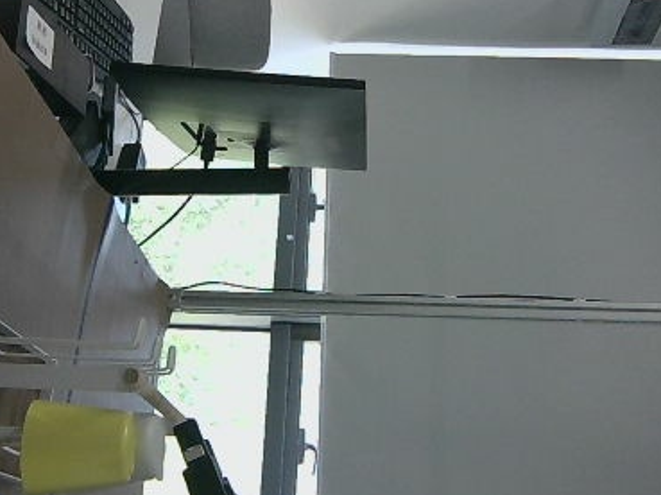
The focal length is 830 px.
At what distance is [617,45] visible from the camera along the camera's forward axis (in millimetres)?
2792

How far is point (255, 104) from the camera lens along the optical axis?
3.525 feet

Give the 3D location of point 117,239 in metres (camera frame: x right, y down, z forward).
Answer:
(-0.296, -0.011, 1.144)

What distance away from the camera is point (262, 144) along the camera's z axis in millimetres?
1251

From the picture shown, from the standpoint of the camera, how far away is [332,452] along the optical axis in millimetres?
2573

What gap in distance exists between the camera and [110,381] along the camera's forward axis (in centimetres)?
67.9

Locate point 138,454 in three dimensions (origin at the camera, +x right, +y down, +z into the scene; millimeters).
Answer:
(-164, 176, 718)

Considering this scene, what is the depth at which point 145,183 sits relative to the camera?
123.9 cm

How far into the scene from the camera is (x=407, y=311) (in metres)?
1.423

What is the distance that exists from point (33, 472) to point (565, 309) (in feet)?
3.169

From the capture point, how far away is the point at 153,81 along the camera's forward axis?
1.015 m

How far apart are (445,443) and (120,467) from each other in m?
1.992

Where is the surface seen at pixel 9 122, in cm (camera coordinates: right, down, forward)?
(-31.6, -12.2, 79.6)

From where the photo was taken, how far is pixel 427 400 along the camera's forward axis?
2605mm
